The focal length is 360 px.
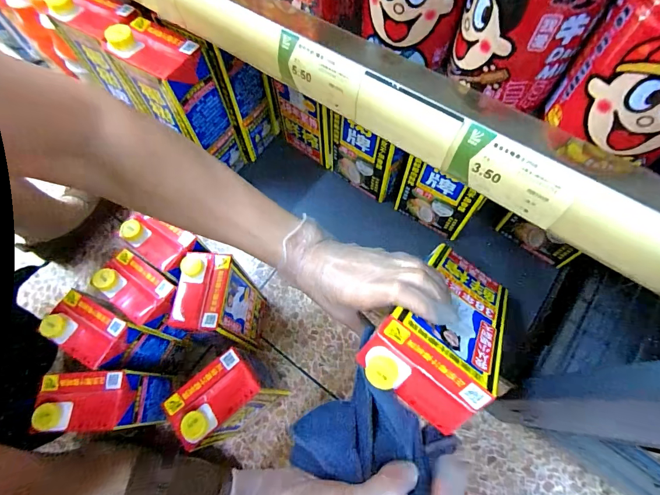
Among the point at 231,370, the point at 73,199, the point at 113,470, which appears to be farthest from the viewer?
the point at 73,199

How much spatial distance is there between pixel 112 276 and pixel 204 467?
0.950ft

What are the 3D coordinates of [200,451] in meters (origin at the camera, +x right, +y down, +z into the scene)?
(-0.183, 0.289, 0.506)

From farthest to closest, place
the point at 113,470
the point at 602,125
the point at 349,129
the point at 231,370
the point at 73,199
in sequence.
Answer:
the point at 73,199, the point at 113,470, the point at 349,129, the point at 231,370, the point at 602,125

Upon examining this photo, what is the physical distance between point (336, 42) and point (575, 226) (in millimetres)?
185

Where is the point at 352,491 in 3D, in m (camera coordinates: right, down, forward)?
(0.015, 0.163, 0.238)

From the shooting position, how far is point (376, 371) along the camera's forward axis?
0.907 feet

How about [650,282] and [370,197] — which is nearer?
[650,282]

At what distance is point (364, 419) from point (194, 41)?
1.306 ft

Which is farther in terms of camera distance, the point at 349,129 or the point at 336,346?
the point at 336,346

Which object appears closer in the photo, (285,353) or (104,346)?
(104,346)

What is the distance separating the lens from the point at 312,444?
10.72 inches

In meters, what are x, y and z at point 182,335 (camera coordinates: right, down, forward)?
(-0.204, 0.121, 0.494)

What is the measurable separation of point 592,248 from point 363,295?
158 mm

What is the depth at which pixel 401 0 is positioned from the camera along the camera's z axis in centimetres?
19.4

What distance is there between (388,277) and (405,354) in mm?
62

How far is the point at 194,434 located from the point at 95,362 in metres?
0.144

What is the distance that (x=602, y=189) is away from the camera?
189 millimetres

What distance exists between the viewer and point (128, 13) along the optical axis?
385 millimetres

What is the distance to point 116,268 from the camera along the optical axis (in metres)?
0.431

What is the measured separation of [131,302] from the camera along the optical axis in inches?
16.41

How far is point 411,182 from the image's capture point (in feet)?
1.415

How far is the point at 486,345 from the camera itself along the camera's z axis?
0.301m
